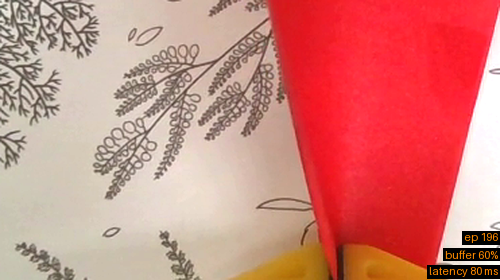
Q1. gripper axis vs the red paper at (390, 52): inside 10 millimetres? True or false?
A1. False.

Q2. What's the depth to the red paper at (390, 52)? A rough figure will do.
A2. Approximately 102 millimetres.

